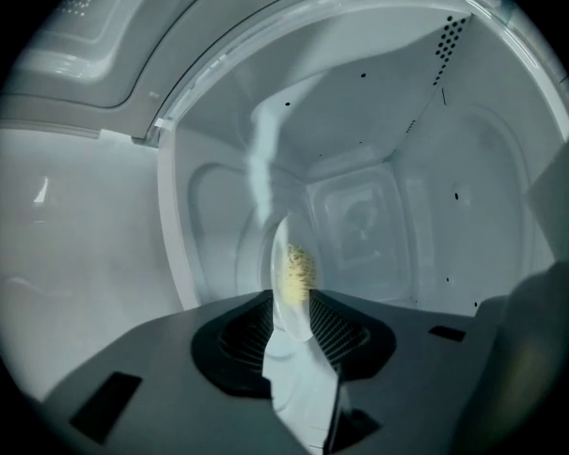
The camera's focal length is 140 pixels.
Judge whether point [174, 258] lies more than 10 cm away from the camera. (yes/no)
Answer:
no
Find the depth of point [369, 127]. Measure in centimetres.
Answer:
12.8 cm
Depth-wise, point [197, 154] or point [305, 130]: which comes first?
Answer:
point [197, 154]
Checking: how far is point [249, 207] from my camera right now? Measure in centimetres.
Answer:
13.1 cm
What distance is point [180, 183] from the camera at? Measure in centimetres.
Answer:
7.0 cm
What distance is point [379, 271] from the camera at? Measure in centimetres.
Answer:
24.4 cm
